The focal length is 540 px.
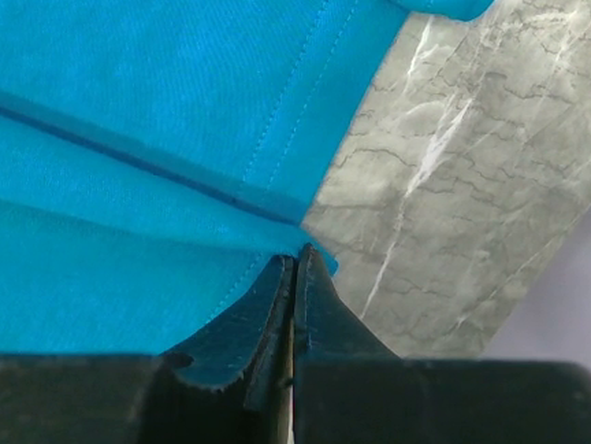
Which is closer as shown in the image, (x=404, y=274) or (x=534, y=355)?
(x=404, y=274)

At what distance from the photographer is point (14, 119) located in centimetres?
13.6

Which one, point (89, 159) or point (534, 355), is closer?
point (89, 159)

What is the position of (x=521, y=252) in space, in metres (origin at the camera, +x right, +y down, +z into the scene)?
(0.073, 0.010, 0.170)

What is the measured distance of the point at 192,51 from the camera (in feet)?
0.436

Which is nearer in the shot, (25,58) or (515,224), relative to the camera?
(25,58)

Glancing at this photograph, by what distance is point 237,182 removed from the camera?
5.80 inches

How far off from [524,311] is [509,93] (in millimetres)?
78

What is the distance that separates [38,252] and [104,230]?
1.9cm

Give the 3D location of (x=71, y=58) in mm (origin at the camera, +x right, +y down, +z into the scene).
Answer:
(-55, -40, 131)

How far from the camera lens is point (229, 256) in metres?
0.157

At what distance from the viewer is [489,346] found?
7.32 inches

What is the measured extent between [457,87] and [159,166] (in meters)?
0.083

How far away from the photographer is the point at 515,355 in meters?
0.190

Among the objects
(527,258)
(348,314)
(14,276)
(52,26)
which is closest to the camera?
(348,314)

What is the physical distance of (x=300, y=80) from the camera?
13.7cm

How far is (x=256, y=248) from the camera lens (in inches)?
5.99

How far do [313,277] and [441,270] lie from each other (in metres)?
0.064

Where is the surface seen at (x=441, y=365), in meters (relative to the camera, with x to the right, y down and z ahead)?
(0.009, 0.009, 0.034)

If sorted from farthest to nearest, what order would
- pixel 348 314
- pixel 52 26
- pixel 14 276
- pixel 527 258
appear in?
pixel 527 258 → pixel 14 276 → pixel 52 26 → pixel 348 314

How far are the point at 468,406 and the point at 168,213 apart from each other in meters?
0.120

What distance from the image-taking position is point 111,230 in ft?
0.486

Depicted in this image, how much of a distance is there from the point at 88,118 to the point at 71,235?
0.107 feet
